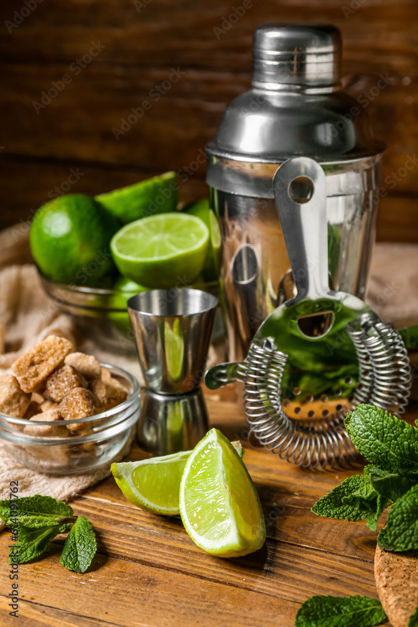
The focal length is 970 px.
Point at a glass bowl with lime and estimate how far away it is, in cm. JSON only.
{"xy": [123, 253], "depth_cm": 52.8}
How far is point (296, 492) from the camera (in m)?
0.446
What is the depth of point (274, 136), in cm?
45.4
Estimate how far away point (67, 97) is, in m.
0.723
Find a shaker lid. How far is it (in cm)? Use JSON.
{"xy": [292, 105], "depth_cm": 45.7}
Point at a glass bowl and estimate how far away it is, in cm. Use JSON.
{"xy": [104, 311], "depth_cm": 54.1}
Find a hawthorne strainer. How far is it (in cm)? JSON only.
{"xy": [315, 343], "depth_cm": 47.3}
